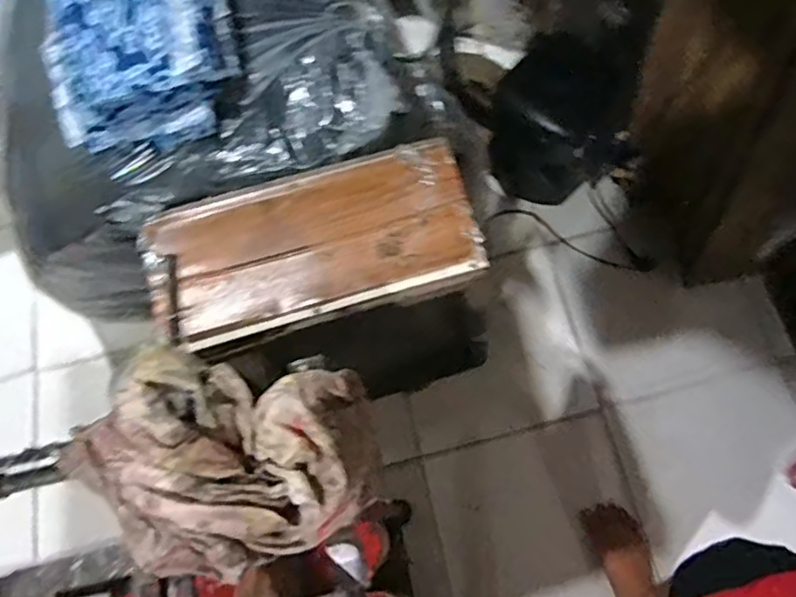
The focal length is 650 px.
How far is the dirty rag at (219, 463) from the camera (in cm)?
62.0
